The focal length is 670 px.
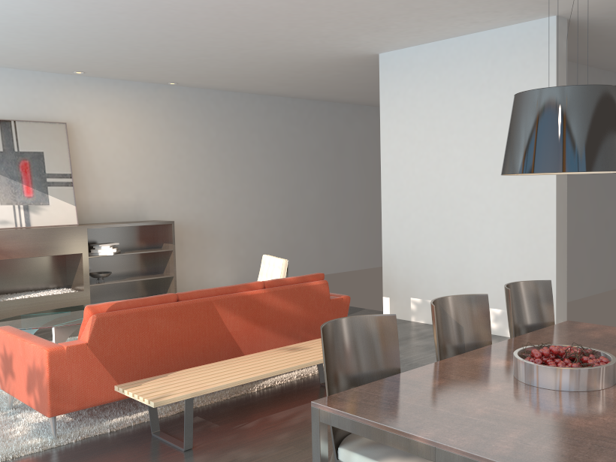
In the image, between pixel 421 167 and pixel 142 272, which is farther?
pixel 142 272

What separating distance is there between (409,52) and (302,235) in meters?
4.91

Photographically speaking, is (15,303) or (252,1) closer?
(252,1)

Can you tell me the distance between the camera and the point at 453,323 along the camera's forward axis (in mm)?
3559

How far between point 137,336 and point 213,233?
6173 mm

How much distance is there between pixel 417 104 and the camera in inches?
295

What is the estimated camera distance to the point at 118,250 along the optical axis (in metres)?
8.97

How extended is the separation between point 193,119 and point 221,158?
0.76 metres

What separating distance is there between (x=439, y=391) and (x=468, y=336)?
91 cm

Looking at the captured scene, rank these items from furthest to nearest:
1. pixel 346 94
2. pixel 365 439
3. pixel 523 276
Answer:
pixel 346 94, pixel 523 276, pixel 365 439

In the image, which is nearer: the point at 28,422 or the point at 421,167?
the point at 28,422

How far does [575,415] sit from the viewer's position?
2395 mm

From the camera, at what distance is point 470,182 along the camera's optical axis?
702 centimetres

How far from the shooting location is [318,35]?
6904 millimetres

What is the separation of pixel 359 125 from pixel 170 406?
8.76 metres

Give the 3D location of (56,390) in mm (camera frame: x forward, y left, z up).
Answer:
(4144, 1539, -977)

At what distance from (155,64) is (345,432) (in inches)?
257

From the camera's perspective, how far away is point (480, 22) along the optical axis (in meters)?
6.45

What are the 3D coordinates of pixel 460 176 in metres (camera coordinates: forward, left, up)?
(7.11, -1.64, 0.59)

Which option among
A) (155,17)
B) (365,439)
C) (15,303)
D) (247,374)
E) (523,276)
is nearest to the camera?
(365,439)

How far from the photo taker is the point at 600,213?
365 inches

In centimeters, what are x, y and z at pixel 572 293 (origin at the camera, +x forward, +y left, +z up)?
(877, -352, -83)

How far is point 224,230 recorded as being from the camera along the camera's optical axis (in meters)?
10.7
